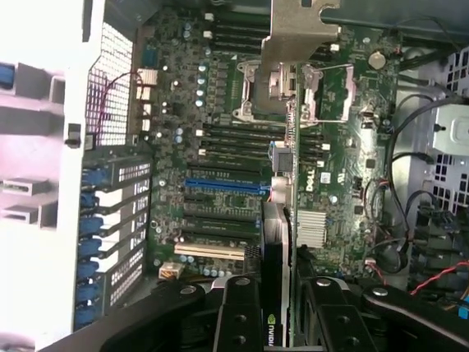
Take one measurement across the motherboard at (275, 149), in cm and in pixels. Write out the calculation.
Actual size ≈ 29.3 cm
Endpoints: (142, 136), (384, 161)
Size in pixels = √((384 − 142)² + (161 − 136)²) = 243 px
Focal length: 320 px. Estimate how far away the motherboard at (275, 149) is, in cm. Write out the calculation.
Depth = focal length × actual size ÷ size in pixels = 320 × 29.3 ÷ 243 = 38.6 cm
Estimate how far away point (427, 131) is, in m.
0.40
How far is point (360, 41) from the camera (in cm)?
38.3
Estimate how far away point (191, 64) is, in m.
0.39
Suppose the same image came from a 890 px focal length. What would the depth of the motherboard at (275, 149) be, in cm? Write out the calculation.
Depth = focal length × actual size ÷ size in pixels = 890 × 29.3 ÷ 243 = 107.3 cm
